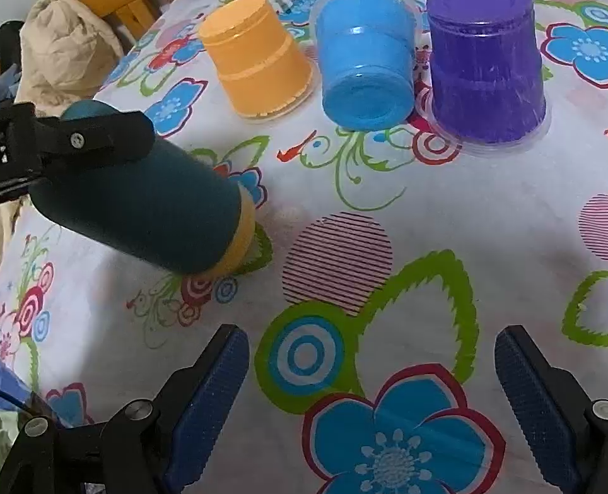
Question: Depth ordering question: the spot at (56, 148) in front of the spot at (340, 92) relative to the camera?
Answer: yes

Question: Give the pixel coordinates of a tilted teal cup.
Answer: (146, 206)

